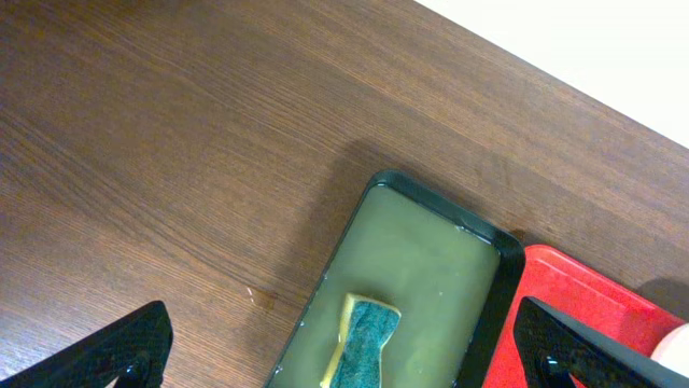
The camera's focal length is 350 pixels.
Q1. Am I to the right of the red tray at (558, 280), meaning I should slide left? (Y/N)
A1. N

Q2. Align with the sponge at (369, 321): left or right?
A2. Right, no doubt.

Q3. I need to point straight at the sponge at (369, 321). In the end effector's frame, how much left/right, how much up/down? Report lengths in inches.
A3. The gripper should go 0.9in right and 7.4in down.

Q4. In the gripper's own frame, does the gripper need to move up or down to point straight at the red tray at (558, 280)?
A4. You'd move down.

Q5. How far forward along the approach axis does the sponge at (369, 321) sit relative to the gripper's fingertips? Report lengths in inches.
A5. That'd be 7.1in.

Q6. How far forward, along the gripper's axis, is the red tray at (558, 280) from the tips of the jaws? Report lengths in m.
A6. The red tray at (558, 280) is 0.254m ahead.

